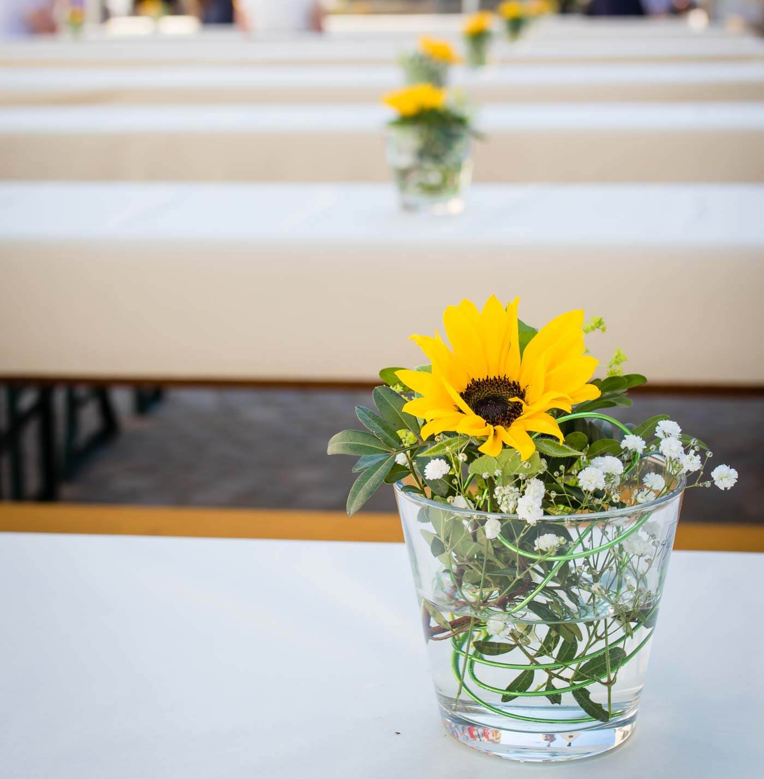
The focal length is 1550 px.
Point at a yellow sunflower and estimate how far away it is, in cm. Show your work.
Position in the image: (499, 376)
Edge pixels: (401, 381), (596, 365)
Span in pixels = √((596 - 401)² + (381 - 365)²) = 196 px
Actual span ≈ 8.6 cm
Distance from the camera = focal length × actual span / span in pixels = 1550 × 8.6 / 196 = 68.0 cm
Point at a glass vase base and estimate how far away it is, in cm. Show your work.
Position in the image: (538, 742)
Edge pixels: (447, 731), (622, 742)
Span in pixels = √((622 - 447)² + (742 - 731)²) = 175 px
Actual span ≈ 8.1 cm
Distance from the camera = focal length × actual span / span in pixels = 1550 × 8.1 / 175 = 71.7 cm
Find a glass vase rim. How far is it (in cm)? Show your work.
Position in the image: (556, 518)
Edge pixels: (398, 492), (685, 488)
Span in pixels = √((685 - 398)² + (492 - 488)²) = 287 px
Actual span ≈ 12.5 cm
Distance from the camera = focal length × actual span / span in pixels = 1550 × 12.5 / 287 = 67.5 cm
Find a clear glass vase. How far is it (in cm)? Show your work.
Position in the image: (540, 621)
Edge pixels: (526, 760), (549, 517)
Span in pixels = √((549 - 526)² + (760 - 517)²) = 244 px
Actual span ≈ 10.9 cm
Distance from the camera = focal length × actual span / span in pixels = 1550 × 10.9 / 244 = 69.2 cm
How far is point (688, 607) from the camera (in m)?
0.856
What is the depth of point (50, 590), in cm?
87.6
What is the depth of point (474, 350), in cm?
69.0
